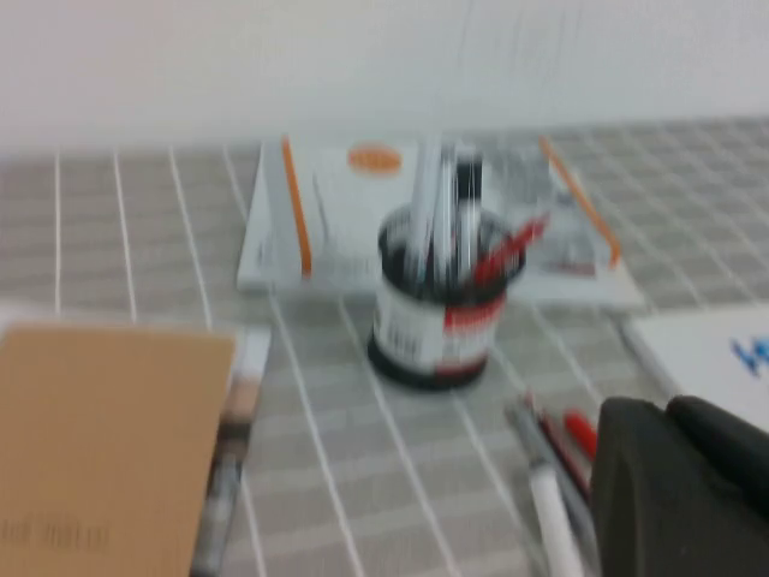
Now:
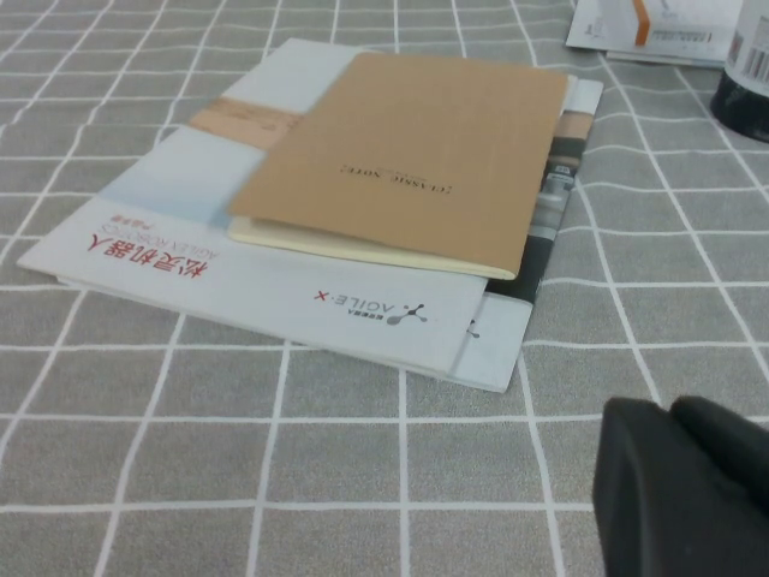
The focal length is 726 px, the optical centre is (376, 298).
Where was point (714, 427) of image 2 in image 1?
on the gripper
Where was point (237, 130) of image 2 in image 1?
out of view
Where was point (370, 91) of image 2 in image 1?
[24, 391]
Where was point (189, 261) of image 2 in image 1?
out of view
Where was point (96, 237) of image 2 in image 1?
out of view
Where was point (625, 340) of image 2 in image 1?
out of view
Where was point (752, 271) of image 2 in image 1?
[395, 573]
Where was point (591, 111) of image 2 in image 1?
[259, 372]
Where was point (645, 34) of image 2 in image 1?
[309, 265]
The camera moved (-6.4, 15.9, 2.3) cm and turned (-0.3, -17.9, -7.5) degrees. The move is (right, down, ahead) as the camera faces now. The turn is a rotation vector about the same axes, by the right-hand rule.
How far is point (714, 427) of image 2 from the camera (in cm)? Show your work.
Match in image 1: it moves with the camera, so can't triangulate
Depth ~ 9.9 cm
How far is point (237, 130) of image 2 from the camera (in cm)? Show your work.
Match in image 1: out of view, so can't triangulate
Depth ~ 43.9 cm
